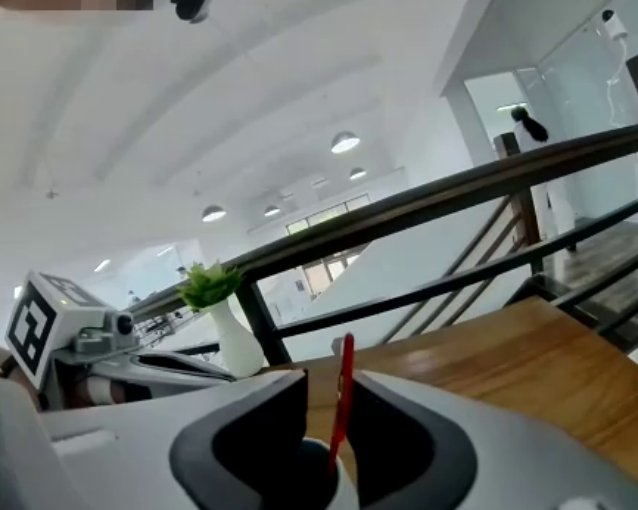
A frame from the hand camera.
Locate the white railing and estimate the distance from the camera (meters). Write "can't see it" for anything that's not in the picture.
can't see it
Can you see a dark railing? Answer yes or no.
Yes
